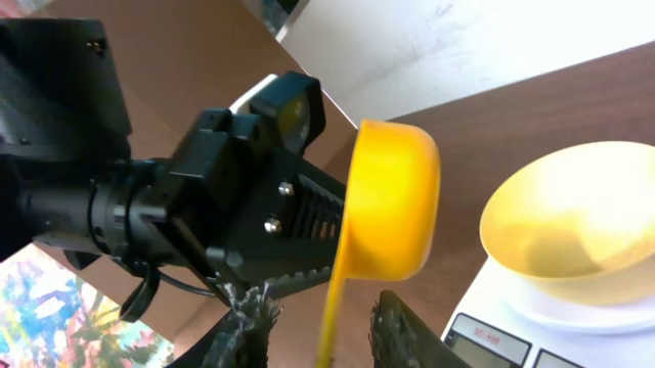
Question: Which half of the picture (left or right) would you mask so that the part of the scale @ 515,328 stays visible?
Answer: Left

Question: Would turning the camera right swing it away from or toward the scale @ 515,328?
Answer: Toward

